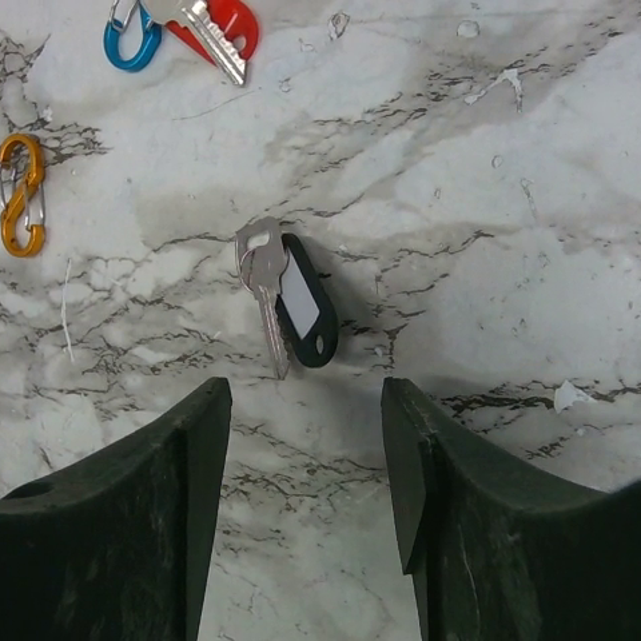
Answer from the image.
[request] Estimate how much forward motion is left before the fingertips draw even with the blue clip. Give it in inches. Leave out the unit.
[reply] 5.2
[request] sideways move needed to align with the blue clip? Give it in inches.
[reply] left: 2.9
